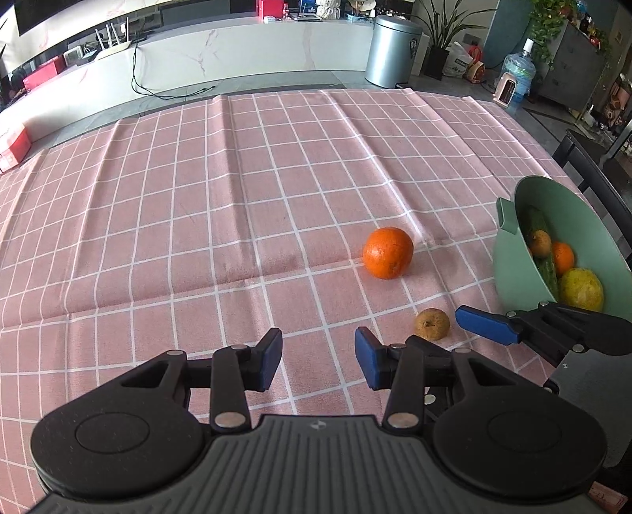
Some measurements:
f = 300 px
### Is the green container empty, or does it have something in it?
It has several pieces of produce in it.

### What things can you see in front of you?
I can see an orange, a small brown fruit, a green container with fruit in it, a checked tablecloth and black gripper parts, with a bin, a plant and a water bottle in the background.

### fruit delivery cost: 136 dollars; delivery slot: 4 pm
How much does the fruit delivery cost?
The fruit delivery costs 136 dollars.

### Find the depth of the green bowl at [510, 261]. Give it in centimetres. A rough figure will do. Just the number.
20

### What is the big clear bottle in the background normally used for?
It is normally used for holding drinking water.

